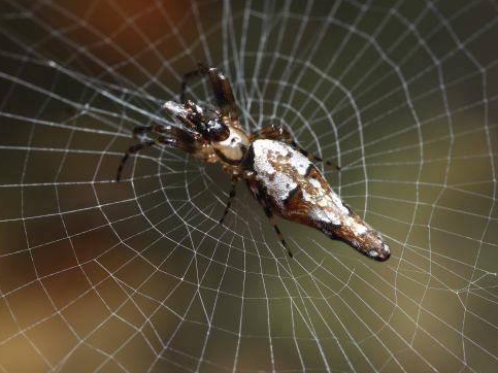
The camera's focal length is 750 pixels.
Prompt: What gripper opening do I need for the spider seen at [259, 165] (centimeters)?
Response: That'd be about 0.5 cm.

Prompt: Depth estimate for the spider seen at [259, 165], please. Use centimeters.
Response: I'd estimate 3.5 cm.

